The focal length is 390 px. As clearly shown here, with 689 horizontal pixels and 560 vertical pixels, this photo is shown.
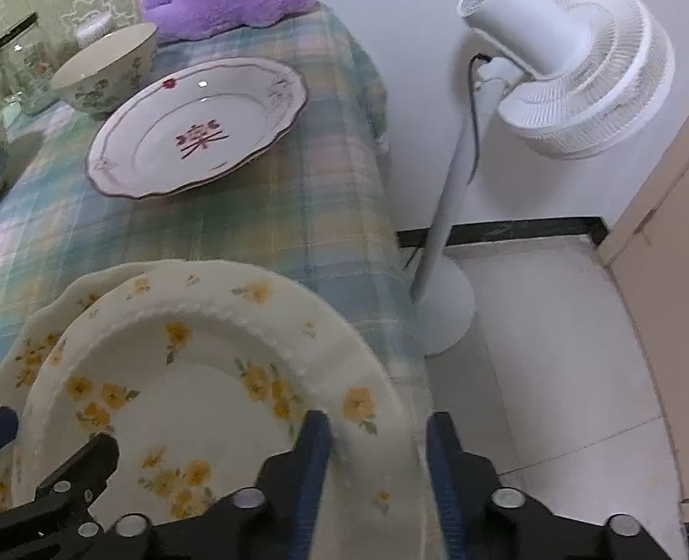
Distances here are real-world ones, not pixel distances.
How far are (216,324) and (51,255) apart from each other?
0.210 metres

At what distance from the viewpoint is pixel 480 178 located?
873 millimetres

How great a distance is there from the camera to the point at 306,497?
8.0cm

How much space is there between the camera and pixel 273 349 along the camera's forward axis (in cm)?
13.4

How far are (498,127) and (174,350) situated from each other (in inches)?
30.50

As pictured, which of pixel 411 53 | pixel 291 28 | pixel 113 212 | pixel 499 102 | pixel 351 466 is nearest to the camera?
pixel 351 466

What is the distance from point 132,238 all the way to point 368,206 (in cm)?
16.2

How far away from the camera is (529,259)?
1063 millimetres

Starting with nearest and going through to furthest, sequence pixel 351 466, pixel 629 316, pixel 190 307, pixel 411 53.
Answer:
pixel 351 466 < pixel 190 307 < pixel 411 53 < pixel 629 316

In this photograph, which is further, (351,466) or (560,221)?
(560,221)

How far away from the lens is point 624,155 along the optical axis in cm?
76.6

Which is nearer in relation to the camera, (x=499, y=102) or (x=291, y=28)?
(x=291, y=28)

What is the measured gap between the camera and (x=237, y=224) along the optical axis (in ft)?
0.788

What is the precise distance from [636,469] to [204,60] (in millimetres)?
1221

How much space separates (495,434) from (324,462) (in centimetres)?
86.4

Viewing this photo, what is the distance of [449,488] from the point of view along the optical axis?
8.0cm

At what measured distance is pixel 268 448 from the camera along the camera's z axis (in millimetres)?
139

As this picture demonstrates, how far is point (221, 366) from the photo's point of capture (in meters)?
0.150

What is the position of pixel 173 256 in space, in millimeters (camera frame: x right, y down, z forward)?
(-108, -17, 231)

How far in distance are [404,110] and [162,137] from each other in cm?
50.5

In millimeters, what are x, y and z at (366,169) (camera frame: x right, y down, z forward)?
(15, -76, 265)

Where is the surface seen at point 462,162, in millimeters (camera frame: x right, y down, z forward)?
(184, -191, 589)

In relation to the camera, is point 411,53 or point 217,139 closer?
point 217,139
